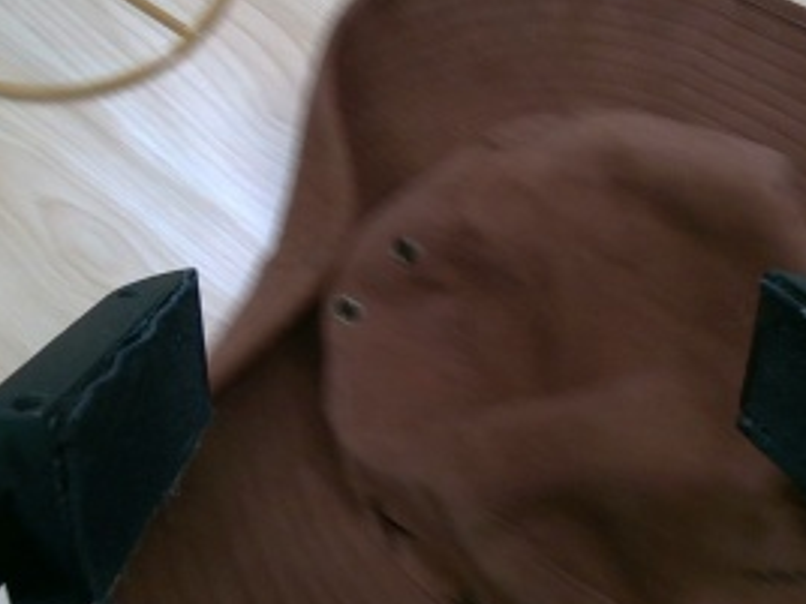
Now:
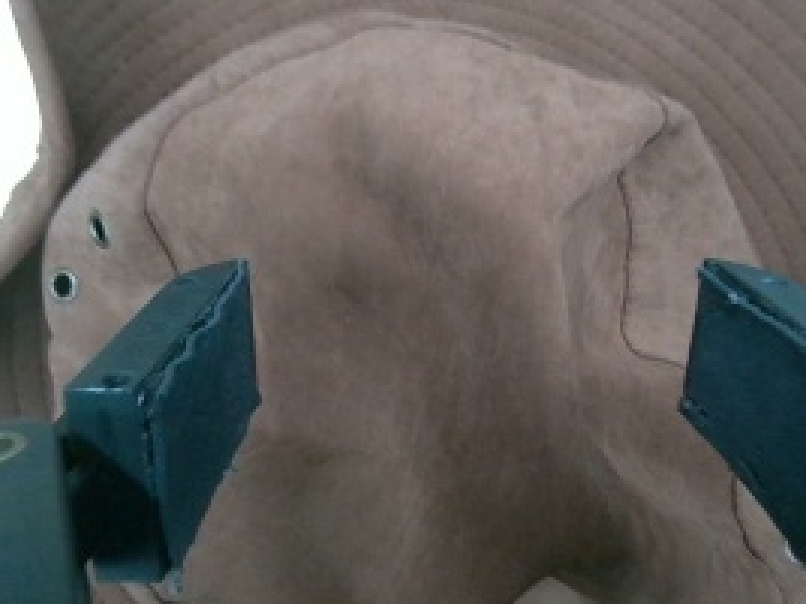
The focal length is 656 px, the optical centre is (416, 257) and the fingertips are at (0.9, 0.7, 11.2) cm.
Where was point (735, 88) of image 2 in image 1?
[796, 184]
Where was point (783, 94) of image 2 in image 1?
out of view
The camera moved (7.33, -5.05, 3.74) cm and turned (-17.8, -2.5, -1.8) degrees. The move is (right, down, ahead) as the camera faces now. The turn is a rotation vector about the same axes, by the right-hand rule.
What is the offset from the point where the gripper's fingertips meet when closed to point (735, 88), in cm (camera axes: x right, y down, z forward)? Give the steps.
Same point in image 1: (796, 184)
Lens distortion: small
Without the rotation = (796, 184) rotated by (17.8, 2.5, 1.8) degrees = (877, -28)
Disparity in x = 877 − 735 = 142 px
Pixels from centre = 877 − 416 = 461 px
Depth = (focal length × move right − pixels from centre × move ahead) ÷ disparity = (656 × 7.33 − 461 × 3.74) ÷ 142 = (4808.48 − 1724.14) ÷ 142 = 3084.34 ÷ 142 = 21.7 cm
Right of the camera = (x − centre x) × depth ÷ focal length = (735 − 416) × 21.7 ÷ 656 = 10.6 cm
Down from the camera = (y − centre y) × depth ÷ focal length = (88 − 257) × 21.7 ÷ 656 = -5.6 cm
From the fingertips = (right, down, depth) − fingertips = (10.6, -5.6, 21.7) − (0.9, 0.7, 11.2) = (9.7, -6.3, 10.5) cm
Is that point where the fingertips would close? no
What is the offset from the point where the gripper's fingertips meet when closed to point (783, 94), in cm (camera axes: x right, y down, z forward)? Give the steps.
Same point in image 1: out of view, so can't triangulate
Depth by eye ≈ 20.4 cm
Right of the camera = (x − centre x) × depth ÷ focal length = (783 − 416) × 20.4 ÷ 656 = 11.4 cm
Down from the camera = (y − centre y) × depth ÷ focal length = (94 − 257) × 20.4 ÷ 656 = -5.1 cm
From the fingertips = (right, down, depth) − fingertips = (11.4, -5.1, 20.4) − (0.9, 0.7, 11.2) = (10.5, -5.8, 9.2) cm
Is that point where the fingertips would close? no
